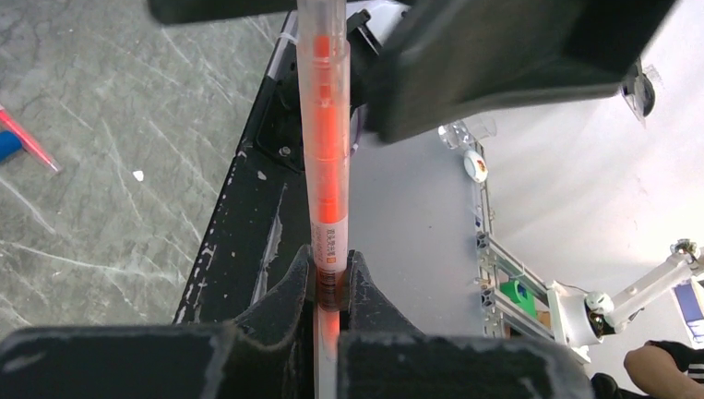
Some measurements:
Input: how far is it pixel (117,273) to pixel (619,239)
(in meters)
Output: approximately 1.877 meters
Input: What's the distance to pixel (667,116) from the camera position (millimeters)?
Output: approximately 1092 millimeters
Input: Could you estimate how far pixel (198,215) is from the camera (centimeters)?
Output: approximately 37.2 centimeters
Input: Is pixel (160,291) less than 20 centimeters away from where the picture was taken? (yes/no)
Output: no
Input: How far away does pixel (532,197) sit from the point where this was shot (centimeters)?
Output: approximately 146.3 centimeters
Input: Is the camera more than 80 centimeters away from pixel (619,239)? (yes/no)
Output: yes
